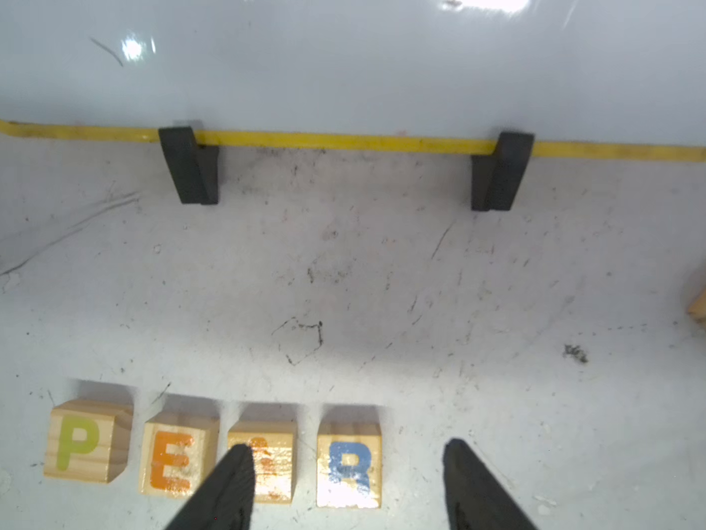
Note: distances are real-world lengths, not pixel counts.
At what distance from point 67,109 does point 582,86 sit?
0.214 m

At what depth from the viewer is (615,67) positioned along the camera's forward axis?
12.8 centimetres

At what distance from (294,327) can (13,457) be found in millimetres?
153

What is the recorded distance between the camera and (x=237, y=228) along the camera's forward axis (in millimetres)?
171

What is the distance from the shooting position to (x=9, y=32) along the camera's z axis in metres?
0.130

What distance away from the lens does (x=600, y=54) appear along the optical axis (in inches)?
4.96

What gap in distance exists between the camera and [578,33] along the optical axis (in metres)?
0.123

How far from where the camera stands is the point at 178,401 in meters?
0.166

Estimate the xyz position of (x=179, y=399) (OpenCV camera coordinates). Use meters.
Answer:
(-0.087, 0.063, 0.166)

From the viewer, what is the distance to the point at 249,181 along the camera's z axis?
173 millimetres

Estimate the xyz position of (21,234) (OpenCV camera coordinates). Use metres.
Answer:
(-0.172, -0.015, 0.170)

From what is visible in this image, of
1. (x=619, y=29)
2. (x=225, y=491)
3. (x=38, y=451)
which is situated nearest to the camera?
(x=225, y=491)

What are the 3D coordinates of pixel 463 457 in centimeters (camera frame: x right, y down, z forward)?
(2.7, 4.5, 8.4)

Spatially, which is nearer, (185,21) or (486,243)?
(185,21)

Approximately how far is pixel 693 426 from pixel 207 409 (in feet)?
0.785

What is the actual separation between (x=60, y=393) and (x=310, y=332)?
13.0 cm

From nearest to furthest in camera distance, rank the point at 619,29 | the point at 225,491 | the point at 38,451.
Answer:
1. the point at 225,491
2. the point at 619,29
3. the point at 38,451

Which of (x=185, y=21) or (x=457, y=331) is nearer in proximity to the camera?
(x=185, y=21)

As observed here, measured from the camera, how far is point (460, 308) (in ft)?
0.559

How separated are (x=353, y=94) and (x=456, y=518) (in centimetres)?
13.7

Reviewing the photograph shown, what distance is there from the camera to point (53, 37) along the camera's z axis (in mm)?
131

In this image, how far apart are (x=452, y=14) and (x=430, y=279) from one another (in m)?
0.103

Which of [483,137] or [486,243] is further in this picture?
[486,243]
